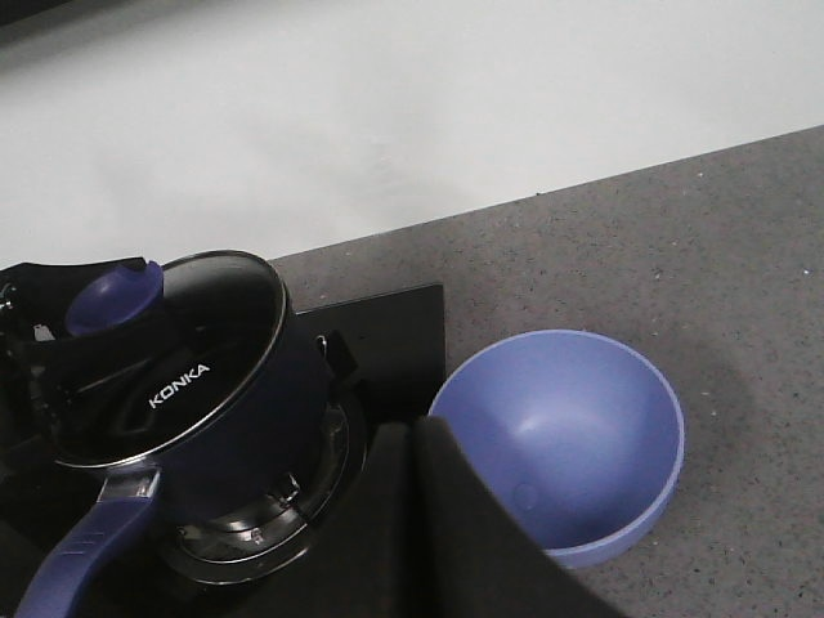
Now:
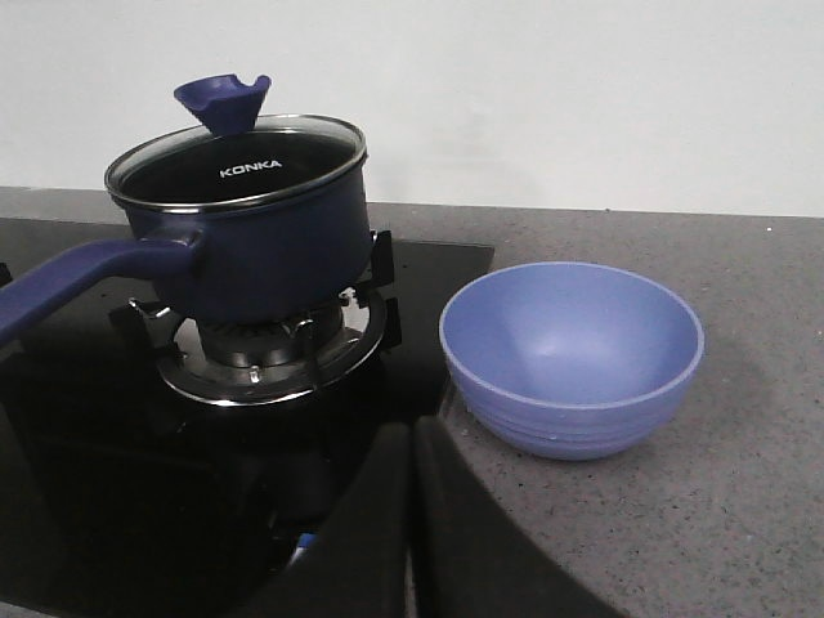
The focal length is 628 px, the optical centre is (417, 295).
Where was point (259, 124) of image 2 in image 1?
[166, 292]
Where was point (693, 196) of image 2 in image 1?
[617, 157]
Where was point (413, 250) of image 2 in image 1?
[365, 314]
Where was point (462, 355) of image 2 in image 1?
hidden
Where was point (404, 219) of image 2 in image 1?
[341, 266]
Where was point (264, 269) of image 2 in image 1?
[233, 469]
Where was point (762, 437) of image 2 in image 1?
[756, 457]
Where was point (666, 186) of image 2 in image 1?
[588, 155]
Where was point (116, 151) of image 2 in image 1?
hidden
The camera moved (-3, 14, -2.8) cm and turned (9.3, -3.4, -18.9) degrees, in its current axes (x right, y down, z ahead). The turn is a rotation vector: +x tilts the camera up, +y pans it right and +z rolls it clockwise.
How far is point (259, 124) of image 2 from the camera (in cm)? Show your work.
Same point in image 1: (166, 292)
Lens distortion: small
With the camera's turn undone = (166, 292) rotated by (-9.3, 3.4, 18.9) degrees = (205, 318)
Shift in y = 318 - 124 = 194 px
Pixels from centre = 318 - 295 = 23 px
Depth = (focal length × move down - pixels from centre × move ahead) / shift = (628 × 14 - 23 × (-2.8)) / 194 = (8792 - (-64.4)) / 194 = 8856.4 / 194 = 45.7 cm
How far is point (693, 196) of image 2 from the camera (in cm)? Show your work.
Same point in image 1: (617, 157)
Lens distortion: small
With the camera's turn undone = (617, 157) rotated by (-9.3, 3.4, 18.9) degrees = (673, 336)
Shift in y = 336 - 196 = 140 px
Pixels from centre = 336 - 295 = 41 px
Depth = (focal length × move down - pixels from centre × move ahead) / shift = (628 × 14 - 41 × (-2.8)) / 140 = (8792 - (-114.8)) / 140 = 8906.8 / 140 = 63.6 cm
